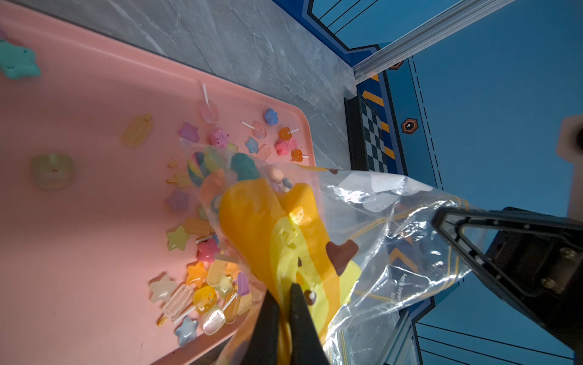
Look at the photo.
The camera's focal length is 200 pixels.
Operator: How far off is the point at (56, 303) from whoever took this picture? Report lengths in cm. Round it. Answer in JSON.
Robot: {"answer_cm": 14}
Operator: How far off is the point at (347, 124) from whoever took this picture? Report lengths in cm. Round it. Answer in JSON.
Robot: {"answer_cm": 53}
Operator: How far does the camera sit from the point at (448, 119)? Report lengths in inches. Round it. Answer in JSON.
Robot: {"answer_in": 22}
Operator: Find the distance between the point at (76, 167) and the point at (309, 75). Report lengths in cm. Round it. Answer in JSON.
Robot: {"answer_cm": 41}
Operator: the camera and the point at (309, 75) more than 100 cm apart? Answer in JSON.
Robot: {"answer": false}
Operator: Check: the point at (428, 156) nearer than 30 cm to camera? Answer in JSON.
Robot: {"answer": false}
